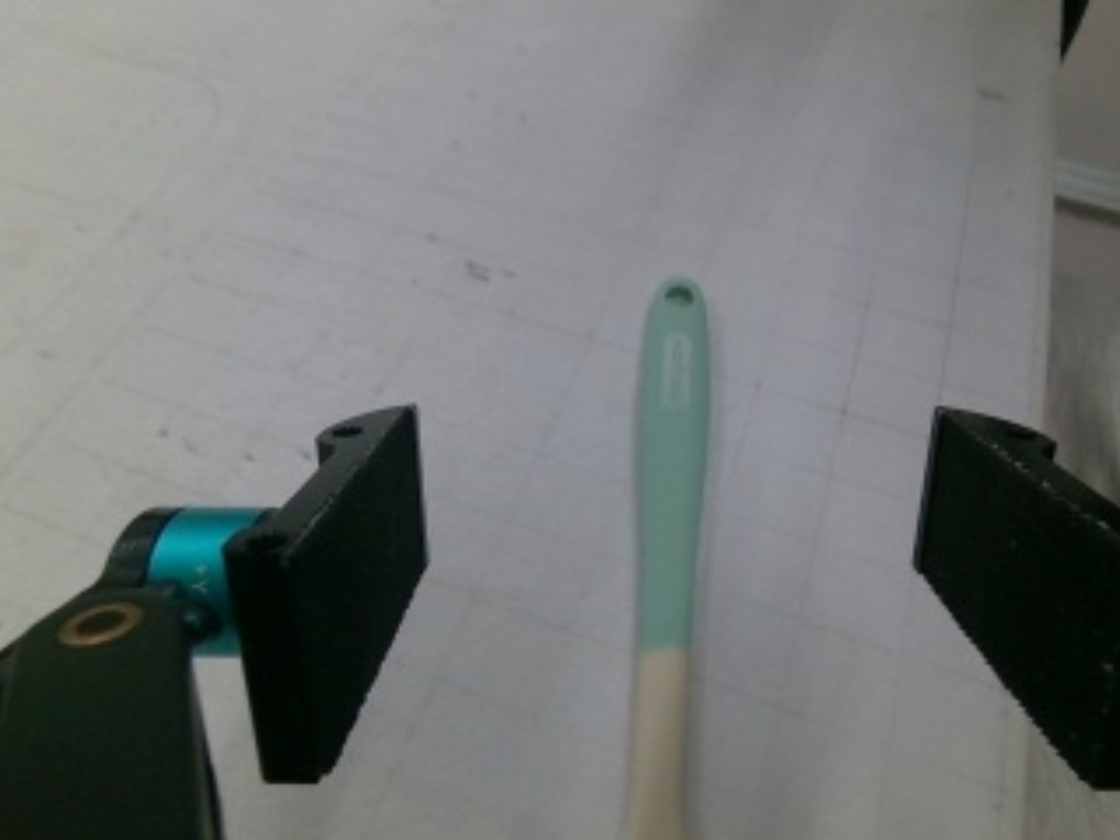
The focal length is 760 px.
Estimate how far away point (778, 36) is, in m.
0.294
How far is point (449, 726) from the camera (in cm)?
16.1
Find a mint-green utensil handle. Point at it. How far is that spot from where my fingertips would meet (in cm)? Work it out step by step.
Where the fingertips would meet: at (663, 470), depth ≈ 11.4 cm
Mint-green utensil handle: at (677, 344), depth ≈ 20.6 cm
Ahead = object depth − fingertip depth = 20.6 − 11.4 = 9.2 cm
Right of the fingertips ≈ 1.2 cm
Down from the fingertips ≈ -2.8 cm
Straight-line distance = √(ahead² + right² + down²) = √(9.2² + 1.2² + (-2.8)²) = 9.7 cm
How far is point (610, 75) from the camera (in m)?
0.280
